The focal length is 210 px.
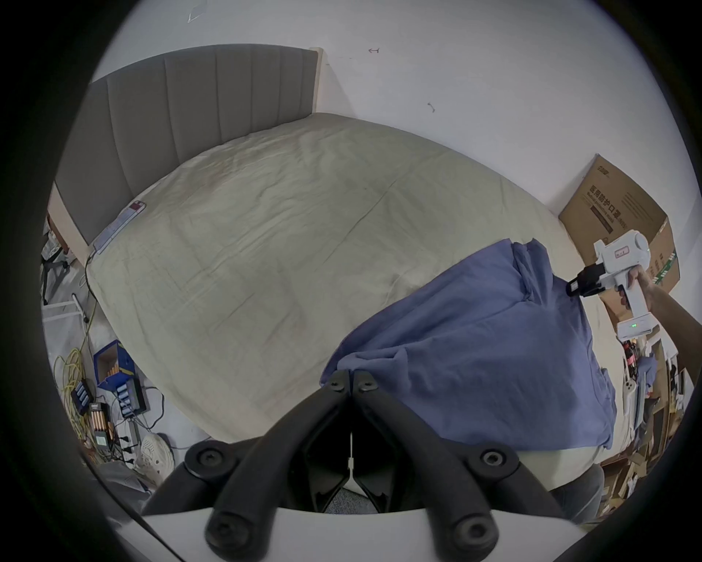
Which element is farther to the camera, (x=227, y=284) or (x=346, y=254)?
(x=346, y=254)

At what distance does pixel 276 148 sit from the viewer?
0.460 meters

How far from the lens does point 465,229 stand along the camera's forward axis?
0.367 m

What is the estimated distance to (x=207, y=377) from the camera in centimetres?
15.4

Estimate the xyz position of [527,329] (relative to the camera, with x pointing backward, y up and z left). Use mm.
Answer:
(-228, -70, -259)

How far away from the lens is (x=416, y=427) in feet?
0.192

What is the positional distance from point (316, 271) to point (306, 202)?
0.480ft

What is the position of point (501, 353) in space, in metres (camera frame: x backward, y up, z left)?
(-0.204, -0.090, -0.185)

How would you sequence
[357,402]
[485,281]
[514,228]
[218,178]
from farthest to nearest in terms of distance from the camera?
[514,228] > [218,178] > [485,281] > [357,402]

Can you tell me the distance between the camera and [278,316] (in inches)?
8.11

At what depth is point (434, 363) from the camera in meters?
0.192

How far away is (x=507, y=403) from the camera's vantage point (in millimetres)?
167

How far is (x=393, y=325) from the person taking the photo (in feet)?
0.699

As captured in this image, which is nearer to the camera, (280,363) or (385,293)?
(280,363)

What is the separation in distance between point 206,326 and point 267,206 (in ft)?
0.694

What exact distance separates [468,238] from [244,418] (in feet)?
1.411

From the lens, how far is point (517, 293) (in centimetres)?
27.5

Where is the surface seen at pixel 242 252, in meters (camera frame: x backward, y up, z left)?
(-0.246, 0.038, 0.143)

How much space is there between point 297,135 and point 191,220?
0.474 meters

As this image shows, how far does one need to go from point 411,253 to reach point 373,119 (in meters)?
0.949

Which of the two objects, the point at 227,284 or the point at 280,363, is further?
the point at 227,284

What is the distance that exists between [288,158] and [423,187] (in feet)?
1.078

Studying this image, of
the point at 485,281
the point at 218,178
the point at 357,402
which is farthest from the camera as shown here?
the point at 218,178
